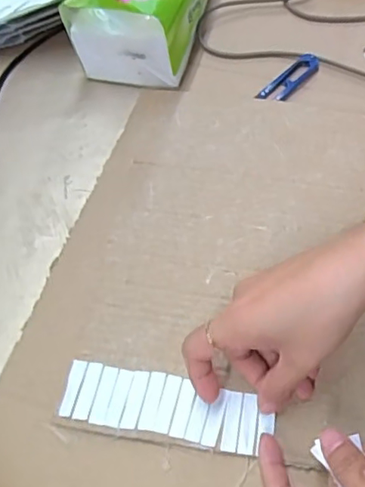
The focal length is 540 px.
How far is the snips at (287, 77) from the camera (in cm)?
50.6
